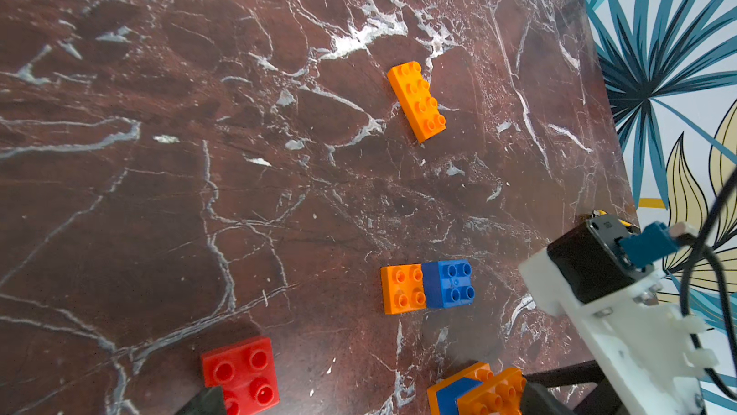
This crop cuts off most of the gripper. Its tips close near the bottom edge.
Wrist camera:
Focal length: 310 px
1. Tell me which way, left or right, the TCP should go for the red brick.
left
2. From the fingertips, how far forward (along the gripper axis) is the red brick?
approx. 4.0 cm
